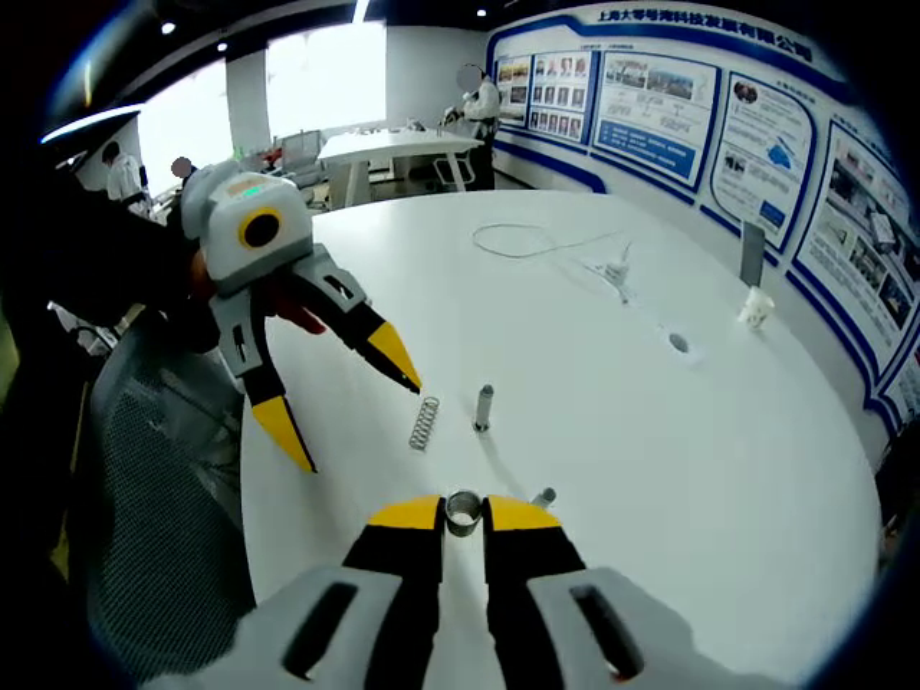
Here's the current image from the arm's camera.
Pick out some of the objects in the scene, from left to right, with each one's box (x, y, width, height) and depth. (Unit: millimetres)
- white table: [242, 191, 638, 496], 367 mm
- white table: [318, 129, 164, 78], 1626 mm
- metal spring: [408, 397, 32, 54], 272 mm
- metal pin: [473, 384, 21, 49], 275 mm

